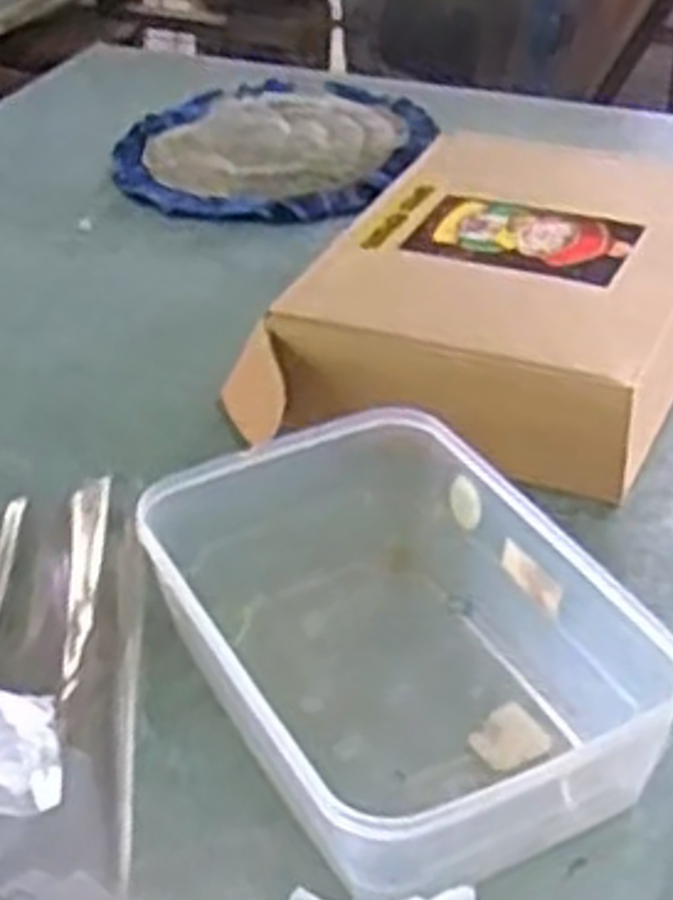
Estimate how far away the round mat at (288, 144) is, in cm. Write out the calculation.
Edge pixels: (114, 144), (419, 156)
Actual size ≈ 25.3 cm
Size in the image = √((419 - 114)² + (156 - 144)²) = 305 px
Focal length ≈ 1440 px
Distance = focal length × actual size / size in the image = 1440 × 25.3 / 305 = 119.4 cm
